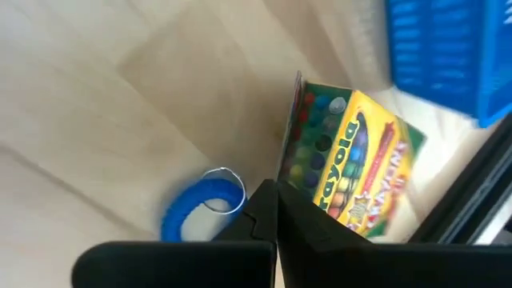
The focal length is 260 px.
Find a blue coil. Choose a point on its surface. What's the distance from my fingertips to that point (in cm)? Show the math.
Where the fingertips would meet: pixel (280, 190), depth ≈ 10.9 cm
Blue coil: pixel (200, 200), depth ≈ 12.8 cm
Ahead = object depth − fingertip depth = 12.8 − 10.9 = 1.9 cm
Right of the fingertips ≈ -3.8 cm
Down from the fingertips ≈ 0.8 cm
Total distance = √(ahead² + right² + down²) = √(1.9² + (-3.8)² + 0.8²) = 4.3 cm
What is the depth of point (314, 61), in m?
0.14
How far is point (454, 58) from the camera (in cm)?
12.3
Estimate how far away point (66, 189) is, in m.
0.10
